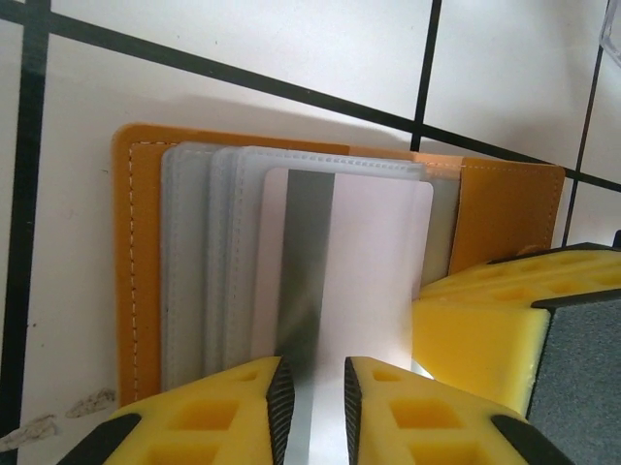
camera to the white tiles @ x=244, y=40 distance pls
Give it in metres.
Estimated at 0.091 m.
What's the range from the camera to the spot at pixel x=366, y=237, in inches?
Approximately 3.9 in.
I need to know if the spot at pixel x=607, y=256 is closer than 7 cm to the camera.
no
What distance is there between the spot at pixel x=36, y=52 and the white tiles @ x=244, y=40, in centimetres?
Close to 4.3 cm.
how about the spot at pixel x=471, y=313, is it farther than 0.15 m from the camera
no
